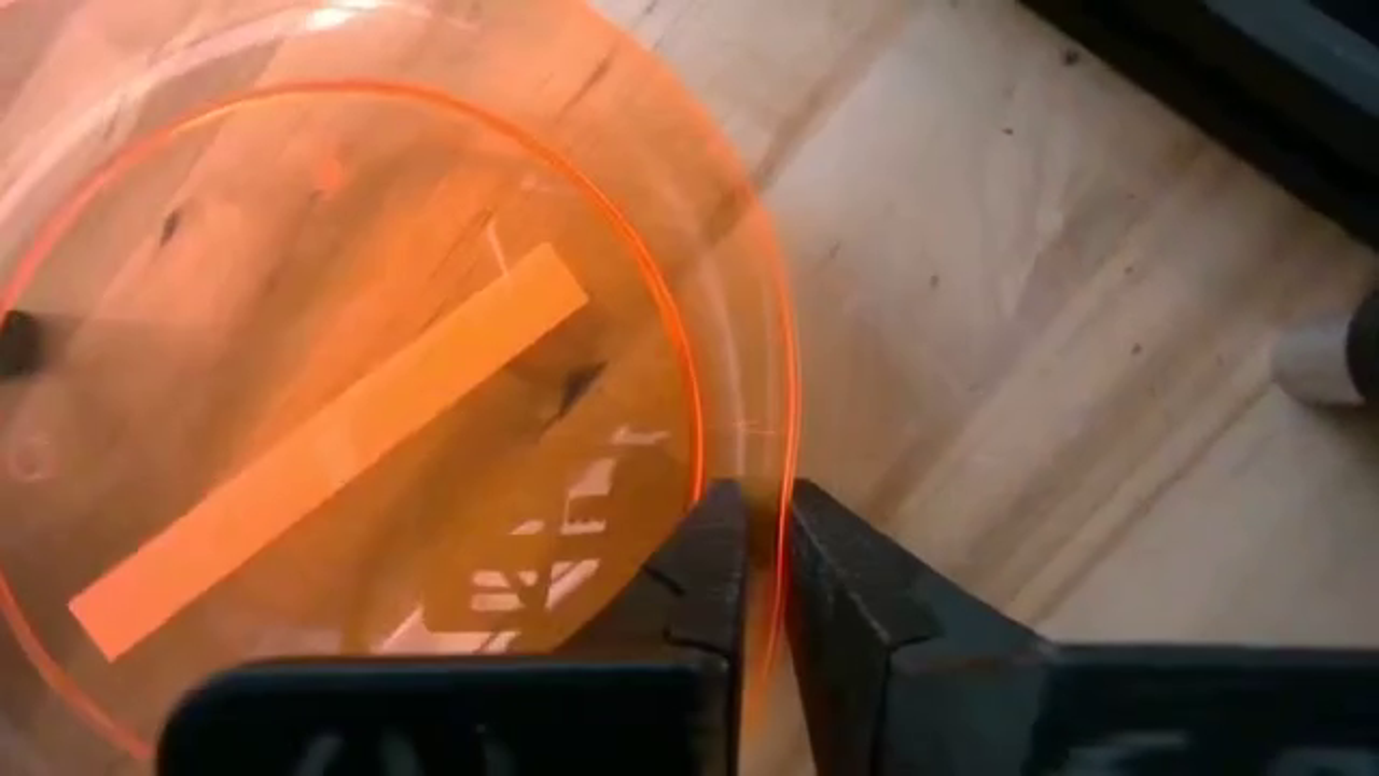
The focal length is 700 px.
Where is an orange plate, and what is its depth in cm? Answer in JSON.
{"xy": [369, 410], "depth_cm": 12.5}
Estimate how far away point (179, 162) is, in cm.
13.4
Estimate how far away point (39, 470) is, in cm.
13.9
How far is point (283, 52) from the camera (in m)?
0.13
